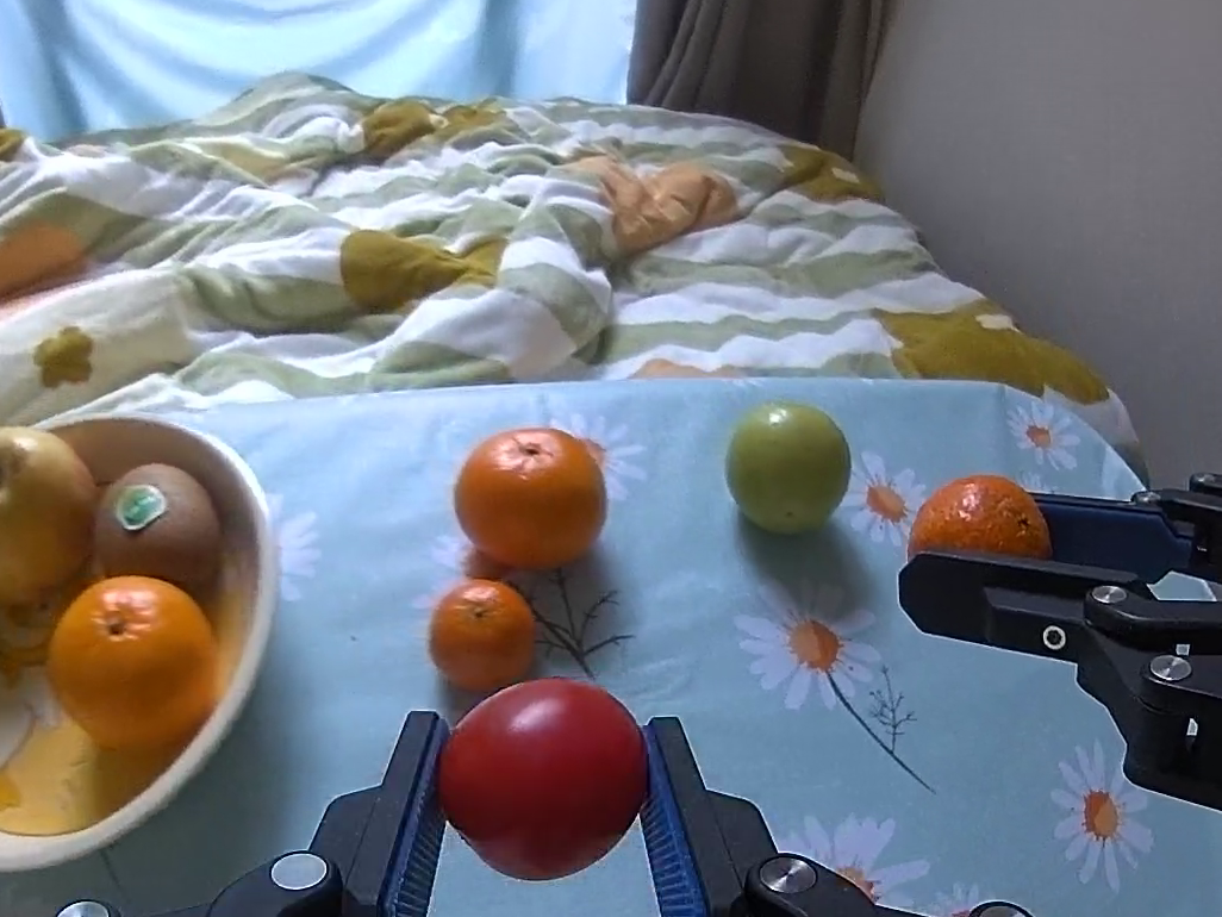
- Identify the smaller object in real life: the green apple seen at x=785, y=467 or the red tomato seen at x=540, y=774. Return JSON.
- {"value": "red tomato"}
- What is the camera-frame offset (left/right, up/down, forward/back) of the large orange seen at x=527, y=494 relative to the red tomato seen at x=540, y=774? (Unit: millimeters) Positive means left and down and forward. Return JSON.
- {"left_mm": 6, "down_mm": -51, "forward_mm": 158}
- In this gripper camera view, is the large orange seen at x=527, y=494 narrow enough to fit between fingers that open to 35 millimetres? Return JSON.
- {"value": false}
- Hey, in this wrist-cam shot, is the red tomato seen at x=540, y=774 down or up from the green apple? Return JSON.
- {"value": "down"}
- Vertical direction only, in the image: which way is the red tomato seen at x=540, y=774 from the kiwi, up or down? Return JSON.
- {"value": "down"}
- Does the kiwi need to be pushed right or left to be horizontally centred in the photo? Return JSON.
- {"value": "right"}
